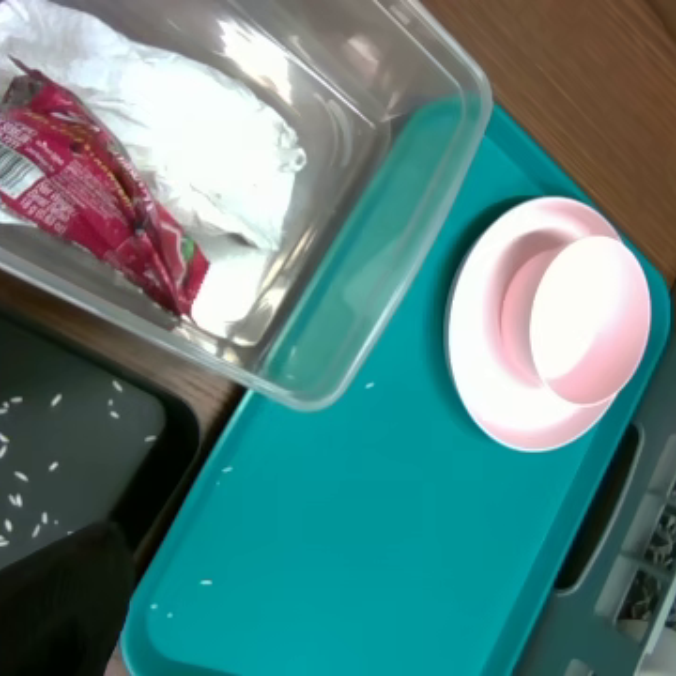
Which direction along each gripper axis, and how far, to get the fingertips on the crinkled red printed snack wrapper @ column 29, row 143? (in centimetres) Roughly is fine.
left: 16, up: 4, forward: 18
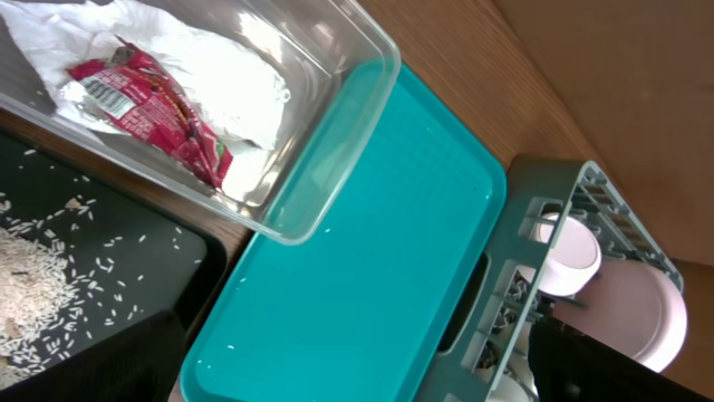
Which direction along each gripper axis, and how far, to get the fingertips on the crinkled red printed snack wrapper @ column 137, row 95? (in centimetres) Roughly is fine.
left: 15, up: 3, forward: 18
